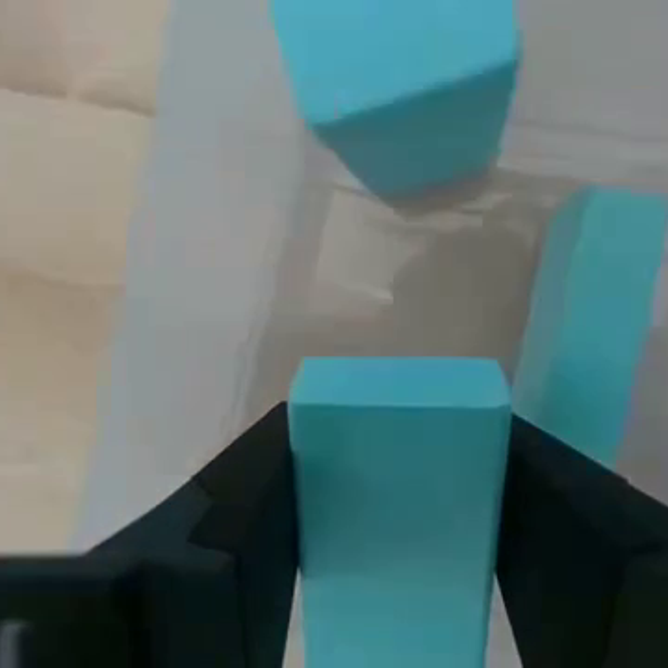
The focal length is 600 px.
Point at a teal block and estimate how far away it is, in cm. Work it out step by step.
Position in the image: (399, 446)
Endpoints: (297, 512), (500, 512)
Span in pixels = 500 - 297 = 203 px
Physical span ~ 2.8 cm
Distance from the camera = focal length * physical span / span in pixels = 600 * 2.8 / 203 = 8.3 cm
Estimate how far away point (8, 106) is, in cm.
15.6
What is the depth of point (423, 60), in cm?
7.6
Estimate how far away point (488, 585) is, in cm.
8.7
